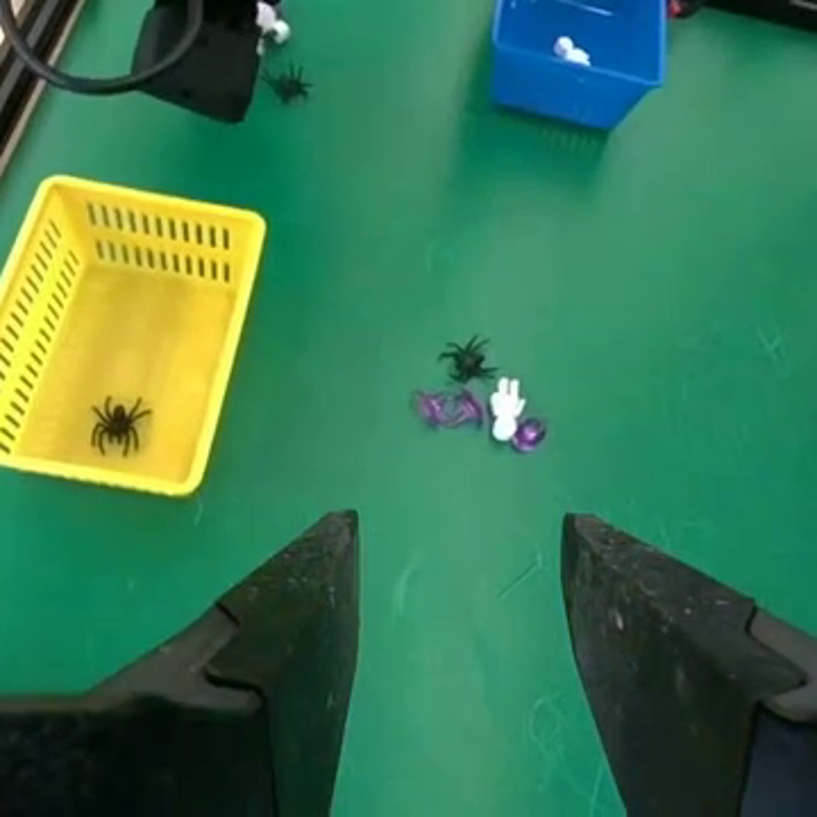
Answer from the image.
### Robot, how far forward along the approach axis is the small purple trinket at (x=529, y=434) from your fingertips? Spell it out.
Twenty-nine centimetres.

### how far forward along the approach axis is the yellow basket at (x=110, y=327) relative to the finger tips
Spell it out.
Twenty-nine centimetres.

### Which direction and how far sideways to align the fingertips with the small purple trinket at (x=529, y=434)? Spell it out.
Six centimetres to the right.

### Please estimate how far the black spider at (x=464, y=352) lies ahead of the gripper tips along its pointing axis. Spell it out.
Thirty-two centimetres.

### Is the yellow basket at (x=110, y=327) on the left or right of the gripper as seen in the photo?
Left.

